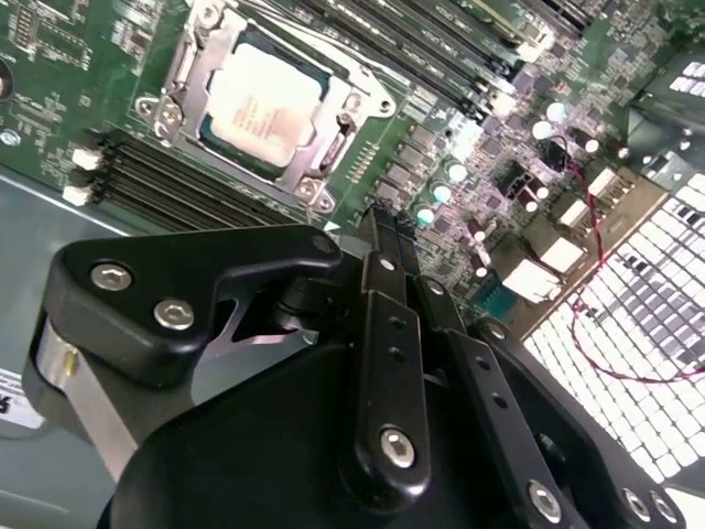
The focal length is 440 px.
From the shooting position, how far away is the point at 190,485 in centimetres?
5.2

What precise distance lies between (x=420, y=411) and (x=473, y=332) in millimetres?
50

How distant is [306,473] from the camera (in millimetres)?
61

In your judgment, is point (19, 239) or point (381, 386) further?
point (19, 239)

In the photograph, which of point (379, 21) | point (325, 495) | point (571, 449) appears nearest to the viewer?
point (325, 495)

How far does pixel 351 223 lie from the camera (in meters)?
0.228

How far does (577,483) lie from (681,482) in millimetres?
74

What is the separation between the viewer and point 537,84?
19.1 centimetres

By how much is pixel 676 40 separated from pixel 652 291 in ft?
0.354

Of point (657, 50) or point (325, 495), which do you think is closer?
point (325, 495)

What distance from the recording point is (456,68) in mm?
187

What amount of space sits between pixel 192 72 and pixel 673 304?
8.32 inches

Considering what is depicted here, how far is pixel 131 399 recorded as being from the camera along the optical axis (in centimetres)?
6.7

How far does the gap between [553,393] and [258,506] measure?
73 mm

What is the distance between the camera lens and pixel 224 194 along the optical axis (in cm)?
21.8

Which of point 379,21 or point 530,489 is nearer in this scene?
point 530,489

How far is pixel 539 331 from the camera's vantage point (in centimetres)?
21.4

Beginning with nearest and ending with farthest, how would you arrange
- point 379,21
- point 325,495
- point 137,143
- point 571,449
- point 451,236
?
point 325,495, point 571,449, point 379,21, point 137,143, point 451,236

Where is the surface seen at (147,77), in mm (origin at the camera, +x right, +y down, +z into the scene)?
(-90, -82, 192)

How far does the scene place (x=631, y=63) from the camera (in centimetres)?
18.7

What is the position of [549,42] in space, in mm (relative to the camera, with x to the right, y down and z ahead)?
(83, -92, 182)

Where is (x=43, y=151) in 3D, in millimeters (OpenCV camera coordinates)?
(-149, -54, 210)

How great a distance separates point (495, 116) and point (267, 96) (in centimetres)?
9.8
